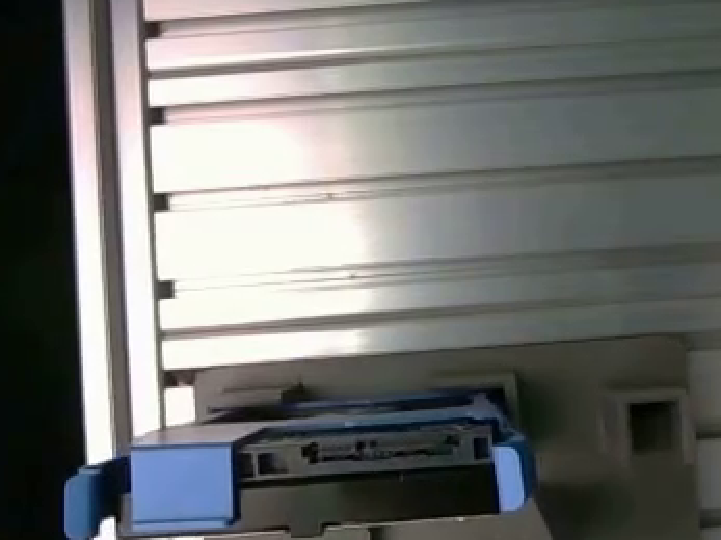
> Which object, the ribbed table @ (537, 77) or the point at (25, 77), has more distance to the camera?
The point at (25, 77).
> At what distance from the camera does the point at (306, 44) appear? No need to be exact.
38 centimeters.
> What's the camera's distance to the grey tray @ (609, 538)? No need to be exact.
35 centimeters.
